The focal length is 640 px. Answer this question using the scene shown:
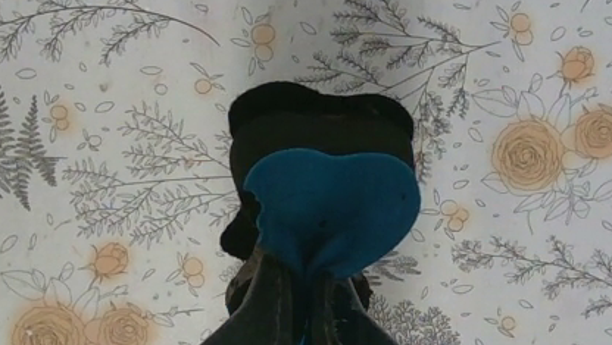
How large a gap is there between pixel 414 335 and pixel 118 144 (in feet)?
0.623

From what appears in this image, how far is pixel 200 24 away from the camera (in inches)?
13.42

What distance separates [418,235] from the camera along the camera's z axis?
1.129 feet

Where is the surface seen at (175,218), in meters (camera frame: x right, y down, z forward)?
(-0.070, 0.025, 0.342)

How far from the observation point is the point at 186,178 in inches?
13.46

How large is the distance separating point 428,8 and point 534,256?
0.479 ft

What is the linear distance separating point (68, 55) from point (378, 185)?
269mm

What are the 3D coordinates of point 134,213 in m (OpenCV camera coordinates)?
(-0.092, 0.022, 0.342)

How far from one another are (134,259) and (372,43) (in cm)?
17.2

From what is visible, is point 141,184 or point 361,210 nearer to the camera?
point 361,210

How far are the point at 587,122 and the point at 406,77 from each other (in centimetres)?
10.2

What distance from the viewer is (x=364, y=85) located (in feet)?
1.122

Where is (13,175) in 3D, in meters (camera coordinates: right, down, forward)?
(-0.156, 0.002, 0.341)

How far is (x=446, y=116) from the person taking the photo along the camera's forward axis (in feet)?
1.126

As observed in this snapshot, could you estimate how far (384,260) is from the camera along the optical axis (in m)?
0.344

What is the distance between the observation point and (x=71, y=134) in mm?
341

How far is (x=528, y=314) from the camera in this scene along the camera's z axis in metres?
0.345

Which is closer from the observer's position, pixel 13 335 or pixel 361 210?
pixel 361 210

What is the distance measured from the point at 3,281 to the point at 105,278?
55 millimetres

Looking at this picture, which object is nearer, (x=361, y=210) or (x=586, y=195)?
(x=361, y=210)

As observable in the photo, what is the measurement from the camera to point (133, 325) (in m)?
0.343
